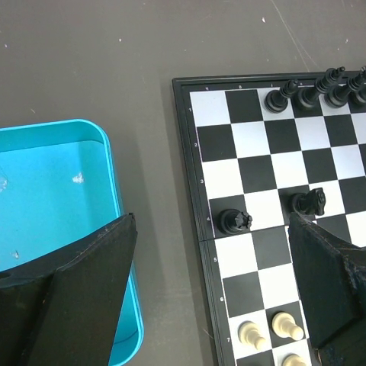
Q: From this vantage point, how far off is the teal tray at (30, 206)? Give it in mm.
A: That's 272 mm.
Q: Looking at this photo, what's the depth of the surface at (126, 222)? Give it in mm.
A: About 137 mm.
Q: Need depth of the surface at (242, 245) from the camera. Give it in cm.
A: I'd estimate 27.4 cm.
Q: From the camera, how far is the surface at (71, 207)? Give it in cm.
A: Somewhere near 27.6 cm.
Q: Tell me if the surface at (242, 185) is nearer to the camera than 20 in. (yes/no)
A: yes
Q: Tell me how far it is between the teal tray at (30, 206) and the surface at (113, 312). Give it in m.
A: Around 0.189 m, point to point.
